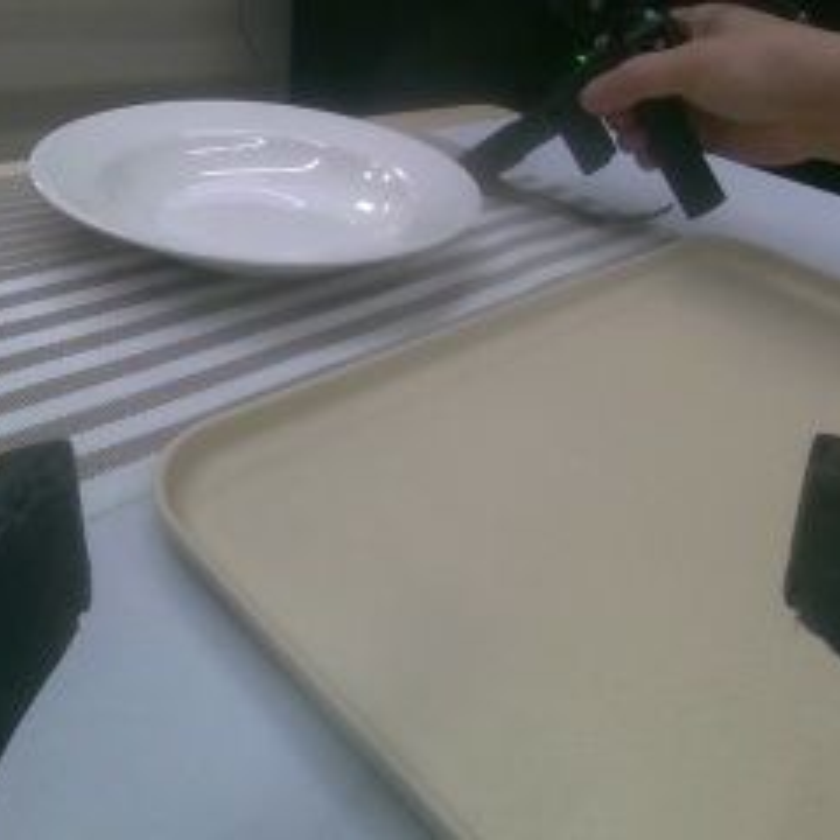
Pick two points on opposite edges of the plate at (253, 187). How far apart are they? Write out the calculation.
True size: about 20.5 cm
Edges: (40, 189), (477, 189)
Size in the image = 477 - 40 = 437 px
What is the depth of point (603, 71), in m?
0.400
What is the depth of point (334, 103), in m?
1.504
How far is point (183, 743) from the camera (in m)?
0.168
